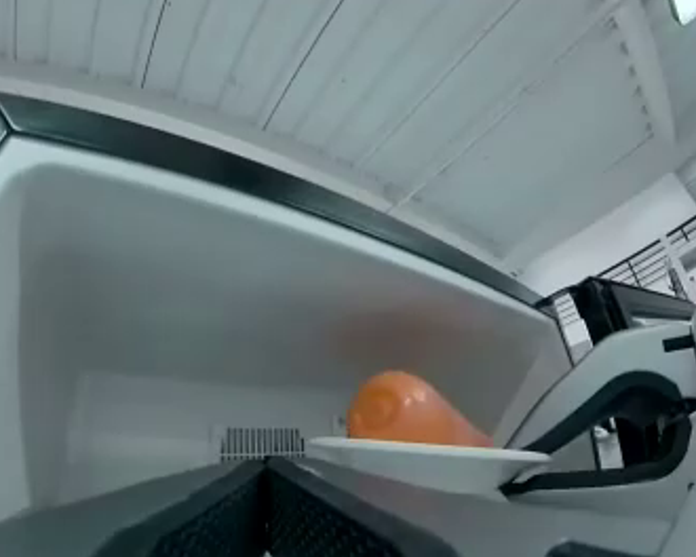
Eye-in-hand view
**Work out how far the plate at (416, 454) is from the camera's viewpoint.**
Approx. 10.3 centimetres.

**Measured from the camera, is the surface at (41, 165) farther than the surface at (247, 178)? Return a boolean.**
False

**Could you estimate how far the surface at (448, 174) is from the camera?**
Approx. 237.5 centimetres.

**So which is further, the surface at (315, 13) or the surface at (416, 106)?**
The surface at (416, 106).

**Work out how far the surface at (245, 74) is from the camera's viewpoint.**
Approx. 144.5 centimetres.

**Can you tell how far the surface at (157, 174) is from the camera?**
Approx. 8.5 centimetres.

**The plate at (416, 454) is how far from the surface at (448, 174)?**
Approx. 252.4 centimetres.

